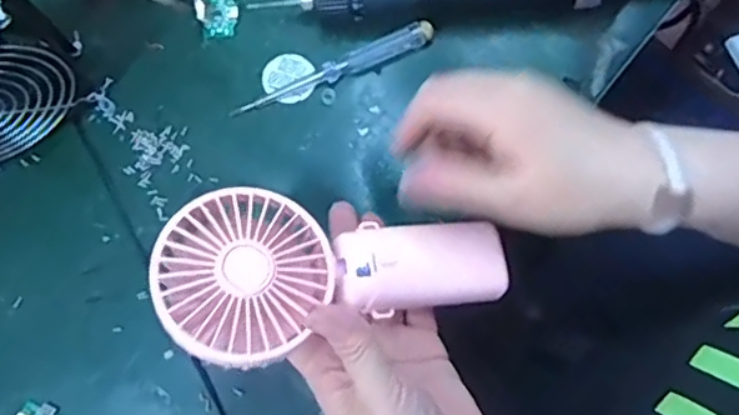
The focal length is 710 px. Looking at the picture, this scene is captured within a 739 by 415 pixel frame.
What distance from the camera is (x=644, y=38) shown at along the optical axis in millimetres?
468

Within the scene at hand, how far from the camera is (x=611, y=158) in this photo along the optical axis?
0.357m

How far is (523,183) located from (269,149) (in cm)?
17.9

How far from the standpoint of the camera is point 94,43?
18.64 inches

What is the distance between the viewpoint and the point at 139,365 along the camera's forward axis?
0.431 meters

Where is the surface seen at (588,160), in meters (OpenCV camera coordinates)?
(0.109, -0.023, 0.356)

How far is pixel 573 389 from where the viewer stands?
398 mm

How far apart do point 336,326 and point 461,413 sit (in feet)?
0.274

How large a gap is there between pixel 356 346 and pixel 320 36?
0.231 m

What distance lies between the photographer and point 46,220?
1.496 ft

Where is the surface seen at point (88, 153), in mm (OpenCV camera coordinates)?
(-182, -35, 461)

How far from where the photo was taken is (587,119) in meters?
0.368

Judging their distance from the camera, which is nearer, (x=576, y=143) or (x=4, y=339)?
(x=576, y=143)

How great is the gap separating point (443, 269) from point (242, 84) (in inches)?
7.58

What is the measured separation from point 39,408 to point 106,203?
12.9 centimetres

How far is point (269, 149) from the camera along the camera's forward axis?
0.464 m

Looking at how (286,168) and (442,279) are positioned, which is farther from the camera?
(286,168)

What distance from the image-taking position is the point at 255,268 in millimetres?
347

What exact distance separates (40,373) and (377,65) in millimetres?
283

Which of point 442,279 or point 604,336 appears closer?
point 442,279

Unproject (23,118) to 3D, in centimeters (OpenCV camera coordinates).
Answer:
(-20.9, -5.4, 42.9)
